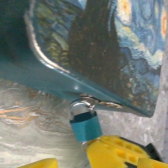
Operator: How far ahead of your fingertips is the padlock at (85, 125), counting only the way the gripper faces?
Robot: 1.8 inches
